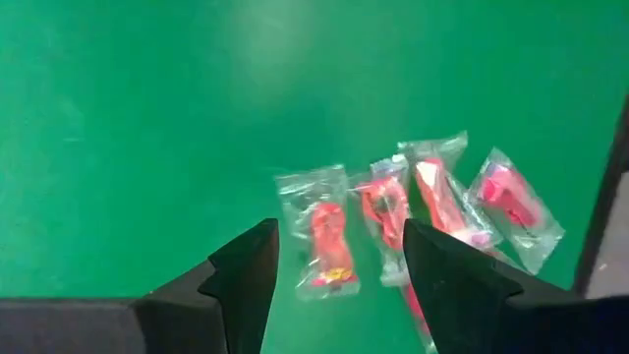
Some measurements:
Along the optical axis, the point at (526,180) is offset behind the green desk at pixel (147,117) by two inches.
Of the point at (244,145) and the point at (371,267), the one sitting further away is the point at (371,267).
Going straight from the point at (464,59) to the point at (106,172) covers eight inches.
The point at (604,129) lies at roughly eight inches from the camera.
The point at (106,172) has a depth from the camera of six inches.
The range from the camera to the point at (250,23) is six inches.
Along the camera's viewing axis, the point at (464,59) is seven inches out.
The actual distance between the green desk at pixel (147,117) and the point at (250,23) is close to three inches.
